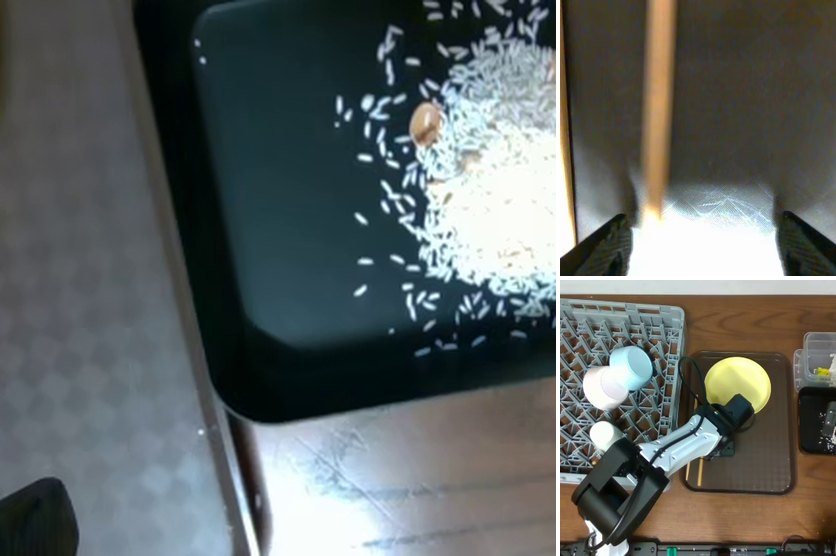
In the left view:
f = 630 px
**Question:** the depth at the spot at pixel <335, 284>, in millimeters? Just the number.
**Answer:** 281

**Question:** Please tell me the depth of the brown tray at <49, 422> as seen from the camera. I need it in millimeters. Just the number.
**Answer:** 307

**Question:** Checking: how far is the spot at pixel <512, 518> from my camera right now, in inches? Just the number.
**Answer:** 11.0

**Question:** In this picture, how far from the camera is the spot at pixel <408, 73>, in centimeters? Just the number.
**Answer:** 26.9

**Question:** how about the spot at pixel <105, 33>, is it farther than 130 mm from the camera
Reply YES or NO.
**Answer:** YES

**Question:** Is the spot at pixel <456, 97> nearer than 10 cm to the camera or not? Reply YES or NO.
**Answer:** NO

